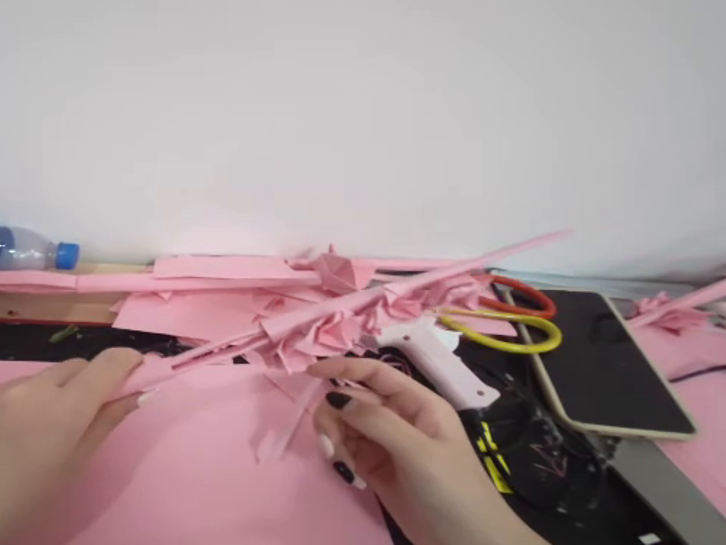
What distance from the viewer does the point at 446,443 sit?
25.7 cm

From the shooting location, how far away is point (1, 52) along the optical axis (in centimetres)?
113.2

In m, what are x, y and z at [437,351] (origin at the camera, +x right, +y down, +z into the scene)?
(0.049, 0.077, 0.386)

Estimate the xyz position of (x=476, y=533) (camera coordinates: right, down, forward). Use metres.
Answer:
(0.043, 0.152, 0.243)

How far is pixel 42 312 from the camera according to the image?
0.32m

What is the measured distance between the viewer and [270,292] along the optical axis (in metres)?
0.40

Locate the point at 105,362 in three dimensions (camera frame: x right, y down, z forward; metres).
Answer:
(-0.121, 0.060, 0.200)

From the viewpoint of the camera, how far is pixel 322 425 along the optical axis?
26.4cm

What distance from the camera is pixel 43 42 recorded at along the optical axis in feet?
3.67

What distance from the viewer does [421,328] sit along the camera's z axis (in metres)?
0.39

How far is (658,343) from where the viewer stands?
48.9 cm

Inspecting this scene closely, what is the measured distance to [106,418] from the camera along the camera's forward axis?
0.665ft
